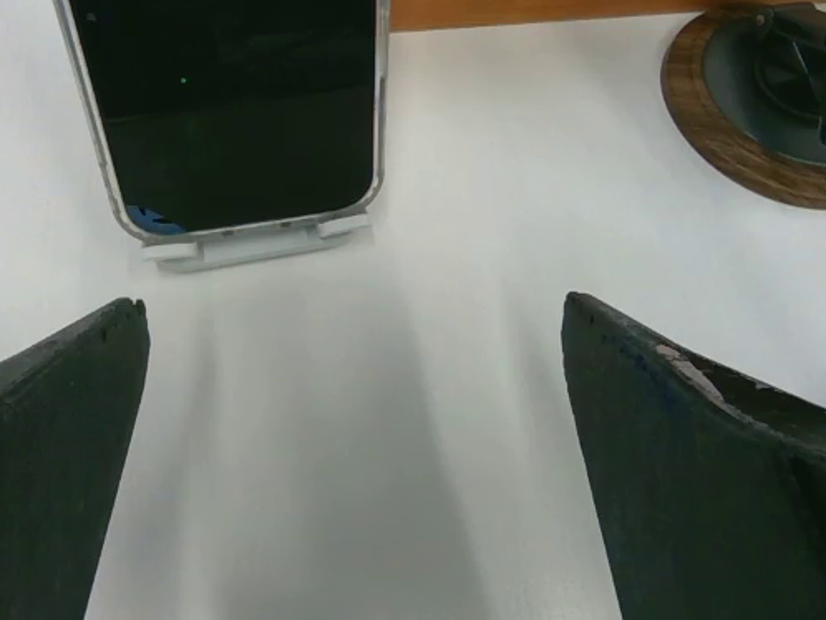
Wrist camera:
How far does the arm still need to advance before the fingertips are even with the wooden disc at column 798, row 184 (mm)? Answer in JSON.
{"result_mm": 83}
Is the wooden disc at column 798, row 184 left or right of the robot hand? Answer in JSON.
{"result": "right"}
